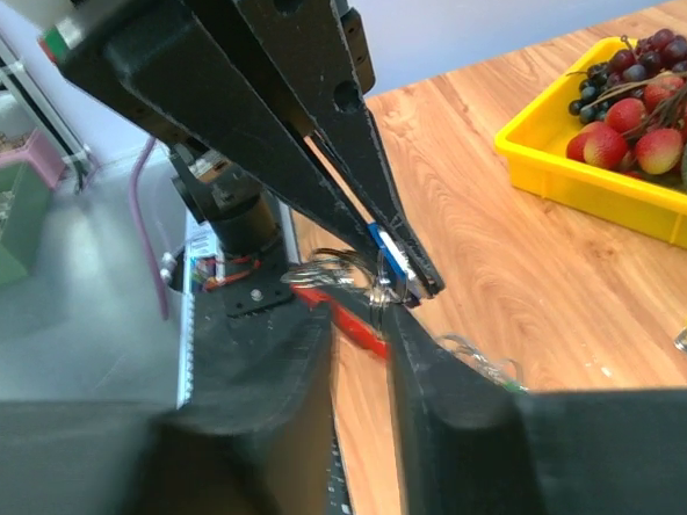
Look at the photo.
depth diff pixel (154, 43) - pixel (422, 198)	-45.3 centimeters
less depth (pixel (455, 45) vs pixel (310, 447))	pixel (310, 447)
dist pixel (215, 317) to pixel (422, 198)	25.7 centimeters
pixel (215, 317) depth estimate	50.6 centimeters
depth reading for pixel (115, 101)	12.3 centimeters
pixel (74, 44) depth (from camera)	10.7 centimeters
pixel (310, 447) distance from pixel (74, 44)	9.7 centimeters
